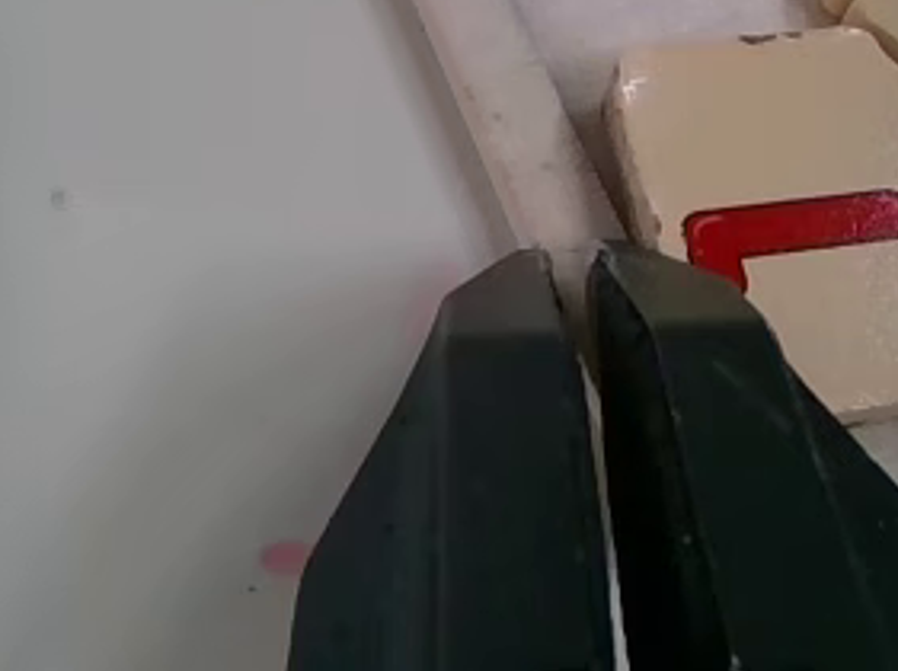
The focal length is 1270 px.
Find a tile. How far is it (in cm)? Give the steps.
Position in the image: (771, 151)
Endpoints: (730, 44), (876, 416)
Apparent size = √((876 - 730)² + (416 - 44)²) = 400 px
True size ≈ 3.5 cm
Distance = focal length · true size / apparent size = 1270 · 3.5 / 400 = 11.1 cm
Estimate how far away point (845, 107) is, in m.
0.113
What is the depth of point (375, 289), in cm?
11.1
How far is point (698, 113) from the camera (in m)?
0.112
